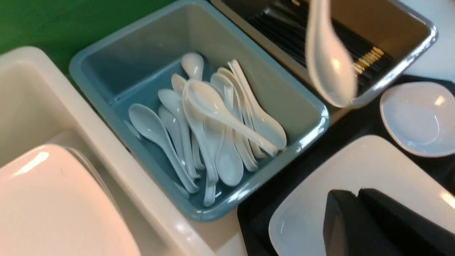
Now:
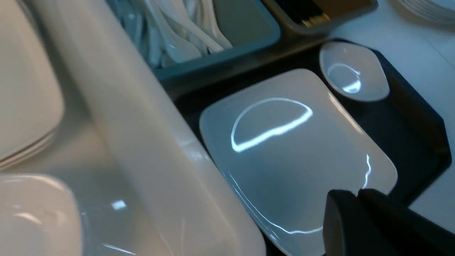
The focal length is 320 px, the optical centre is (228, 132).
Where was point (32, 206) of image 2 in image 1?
out of view
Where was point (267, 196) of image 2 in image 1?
out of view
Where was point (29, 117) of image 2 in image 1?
out of view
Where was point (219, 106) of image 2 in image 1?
[284, 205]
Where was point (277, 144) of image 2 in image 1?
hidden
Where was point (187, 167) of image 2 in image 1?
out of view
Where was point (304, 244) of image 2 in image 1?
out of view
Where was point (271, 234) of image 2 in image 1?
out of view
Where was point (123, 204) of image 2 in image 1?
out of view
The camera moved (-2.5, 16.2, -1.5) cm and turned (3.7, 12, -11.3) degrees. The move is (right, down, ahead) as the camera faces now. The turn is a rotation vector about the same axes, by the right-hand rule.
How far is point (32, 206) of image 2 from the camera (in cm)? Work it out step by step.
Same point in image 1: out of view, so can't triangulate
Estimated depth ≈ 27.2 cm
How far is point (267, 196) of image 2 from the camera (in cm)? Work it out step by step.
Same point in image 1: out of view, so can't triangulate
Estimated depth ≈ 40.0 cm
